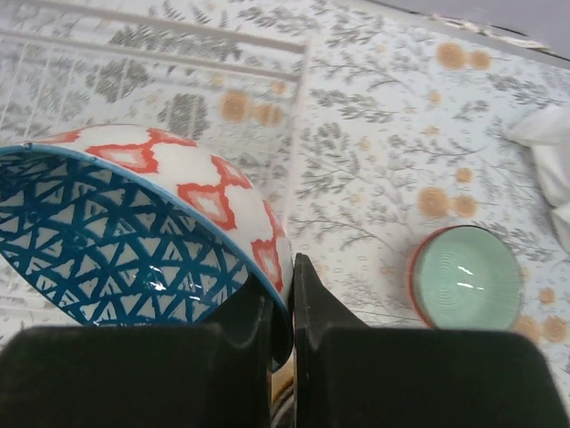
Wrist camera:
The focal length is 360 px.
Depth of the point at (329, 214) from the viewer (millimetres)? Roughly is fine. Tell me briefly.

About 416 millimeters.

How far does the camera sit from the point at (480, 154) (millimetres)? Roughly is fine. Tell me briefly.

Its depth is about 447 millimeters.

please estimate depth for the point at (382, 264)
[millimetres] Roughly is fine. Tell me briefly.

It's 410 millimeters away.

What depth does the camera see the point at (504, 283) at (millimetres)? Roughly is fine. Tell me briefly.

The depth is 352 millimeters.

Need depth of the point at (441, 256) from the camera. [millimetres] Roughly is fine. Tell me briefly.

About 356 millimeters.

